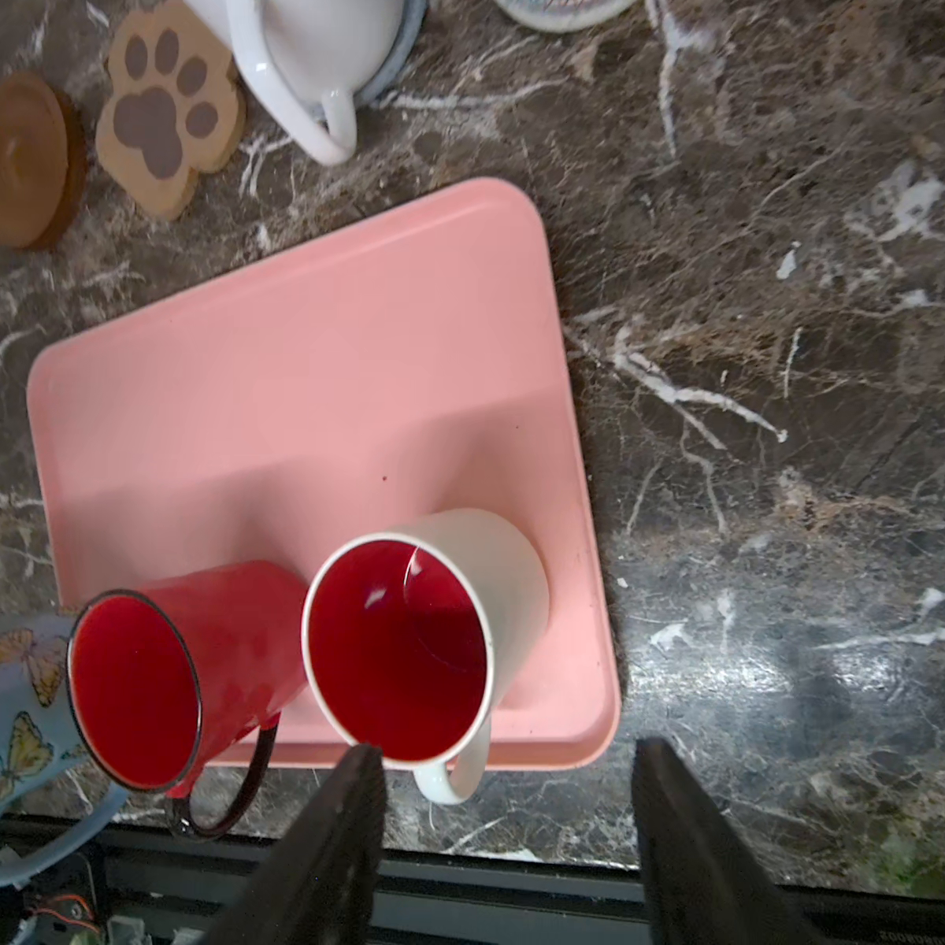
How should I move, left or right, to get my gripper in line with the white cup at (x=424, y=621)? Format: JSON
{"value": "left"}
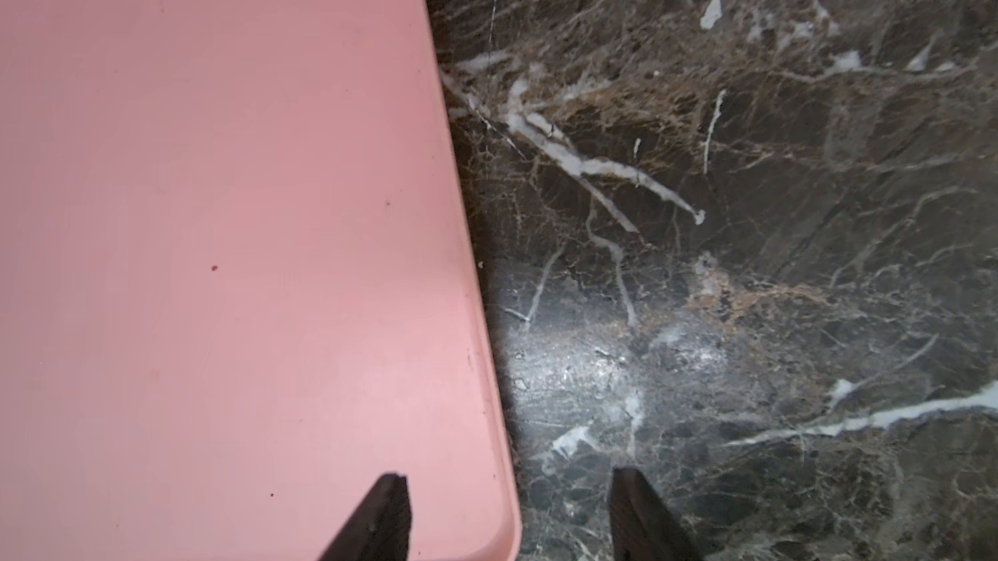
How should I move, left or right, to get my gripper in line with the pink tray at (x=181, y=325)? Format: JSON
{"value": "left"}
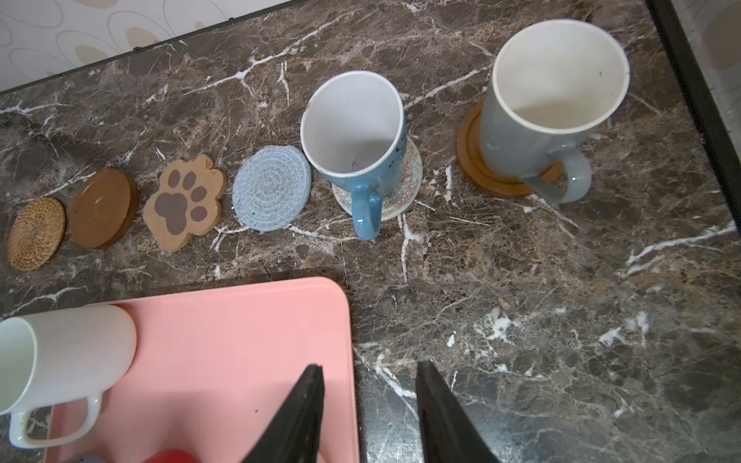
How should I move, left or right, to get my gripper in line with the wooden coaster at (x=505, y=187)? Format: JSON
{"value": "right"}
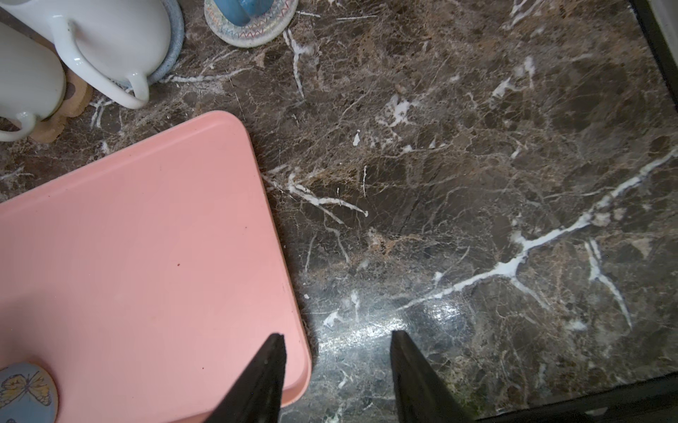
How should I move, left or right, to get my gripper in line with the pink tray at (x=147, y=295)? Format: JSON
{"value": "left"}
